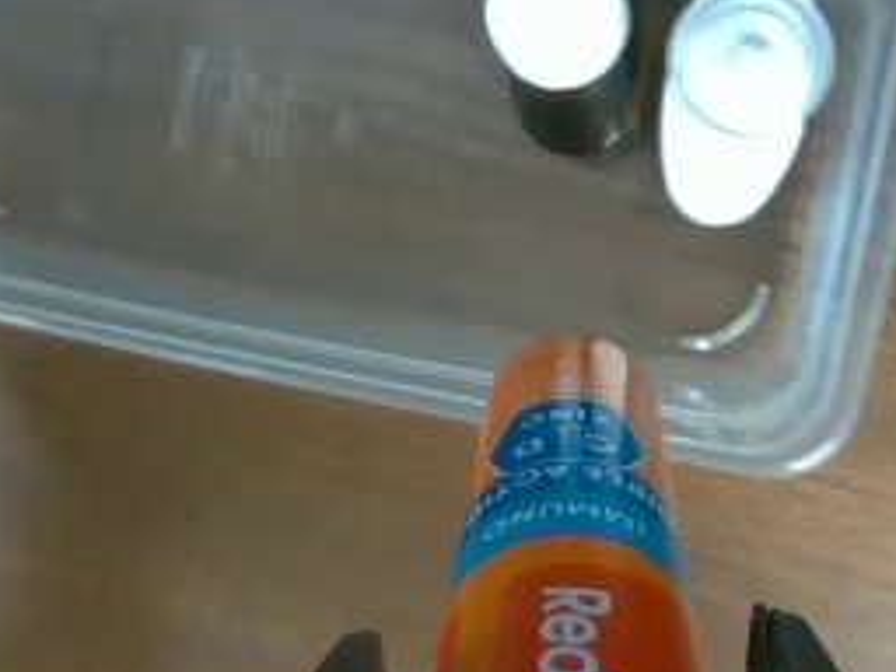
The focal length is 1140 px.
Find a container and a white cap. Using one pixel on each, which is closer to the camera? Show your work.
Container: at (82, 78), depth ≈ 38.7 cm
White cap: at (750, 40), depth ≈ 24.0 cm
Compare the depths: 24.0 < 38.7
Closer: white cap
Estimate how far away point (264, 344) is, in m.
0.285
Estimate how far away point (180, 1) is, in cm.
38.0
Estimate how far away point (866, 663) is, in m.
0.355
